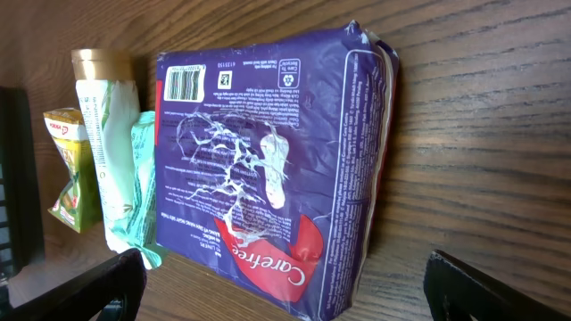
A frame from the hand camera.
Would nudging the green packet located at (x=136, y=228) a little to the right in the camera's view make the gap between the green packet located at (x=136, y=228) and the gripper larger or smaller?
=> smaller
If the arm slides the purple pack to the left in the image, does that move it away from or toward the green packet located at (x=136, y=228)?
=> toward
